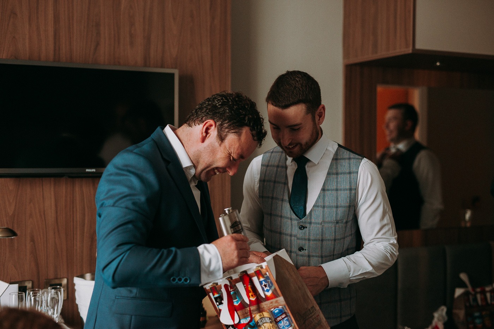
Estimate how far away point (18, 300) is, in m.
1.816
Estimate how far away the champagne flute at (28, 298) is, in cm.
181.3
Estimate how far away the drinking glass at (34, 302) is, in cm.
177.9
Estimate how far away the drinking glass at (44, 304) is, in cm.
181.2
